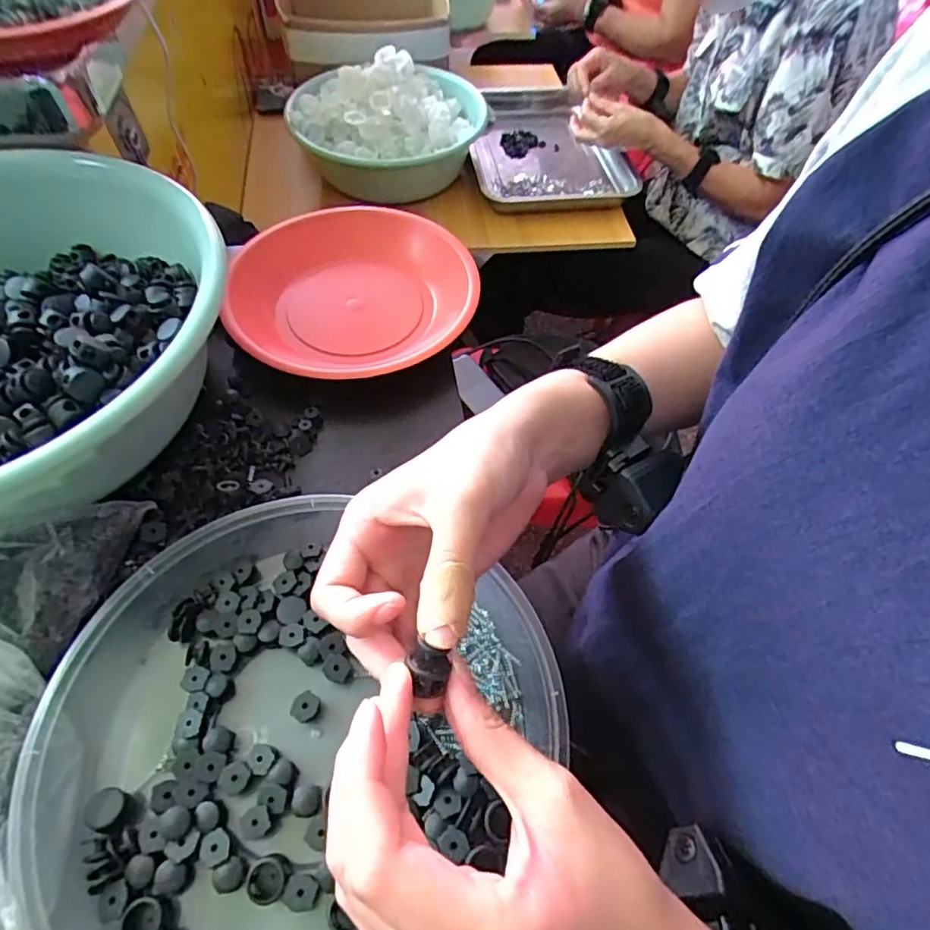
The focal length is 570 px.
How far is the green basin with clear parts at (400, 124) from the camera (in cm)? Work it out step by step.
Opposite edges: (286, 121), (490, 121)
Physical size ≈ 32.4 cm
Size in the image = 490 - 286 = 204 px
Depth = focal length · physical size / size in the image = 570 · 32.4 / 204 = 90.5 cm
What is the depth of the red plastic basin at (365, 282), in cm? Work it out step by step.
Opposite edges: (224, 293), (480, 293)
Physical size ≈ 20.2 cm
Size in the image = 480 - 224 = 256 px
Depth = focal length · physical size / size in the image = 570 · 20.2 / 256 = 45.0 cm
